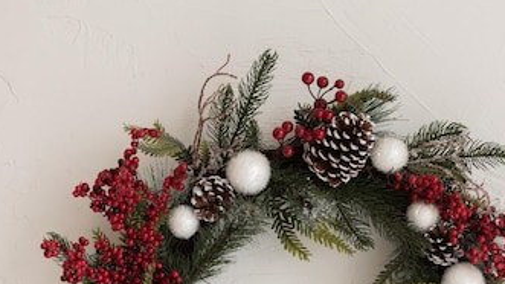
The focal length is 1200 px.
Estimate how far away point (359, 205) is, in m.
1.205
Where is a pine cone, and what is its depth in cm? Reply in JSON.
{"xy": [340, 148], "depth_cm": 114.7}
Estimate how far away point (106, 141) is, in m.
1.241
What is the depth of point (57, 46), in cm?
124.1
